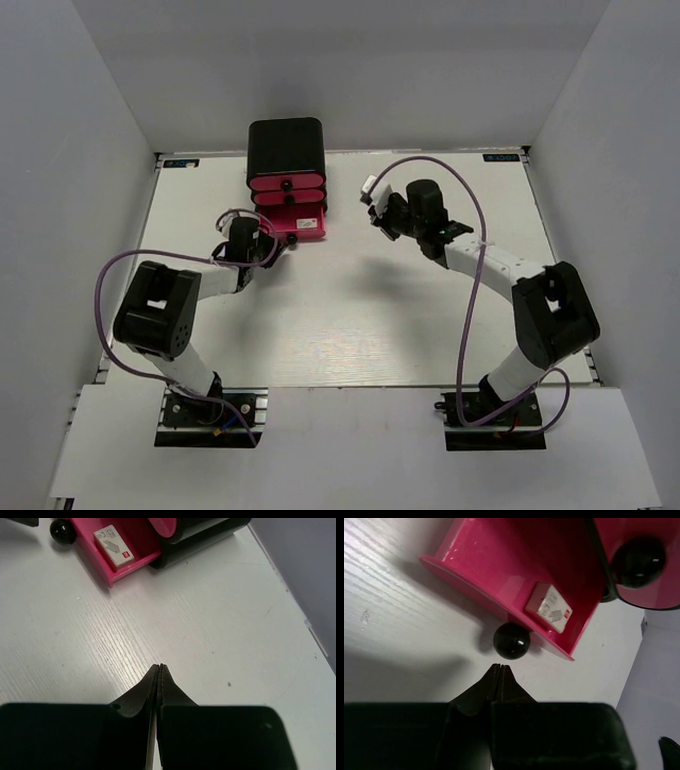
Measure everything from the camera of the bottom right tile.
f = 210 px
Can you tell how far the eraser located at [549, 607] is from the camera? Answer in cm. Number only.
19.1
Does the eraser located at [549, 607] have a width larger than 2 cm?
yes
Estimate the distance that separates the eraser located at [549, 607] and the open drawer located at [491, 554]. Answer in cm. Number only.
7.2
